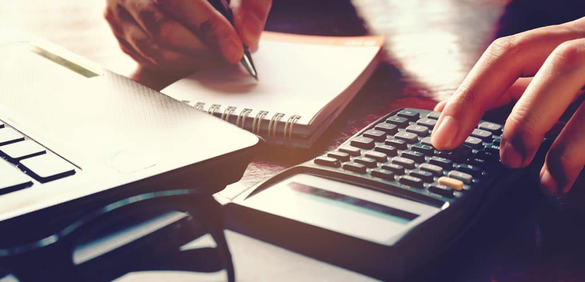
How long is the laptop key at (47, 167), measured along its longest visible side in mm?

About 19 millimetres

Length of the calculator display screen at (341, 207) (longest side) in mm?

About 72 millimetres

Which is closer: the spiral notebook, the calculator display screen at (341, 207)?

The calculator display screen

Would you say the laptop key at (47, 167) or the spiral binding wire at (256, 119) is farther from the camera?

The spiral binding wire

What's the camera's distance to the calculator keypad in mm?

About 340 millimetres

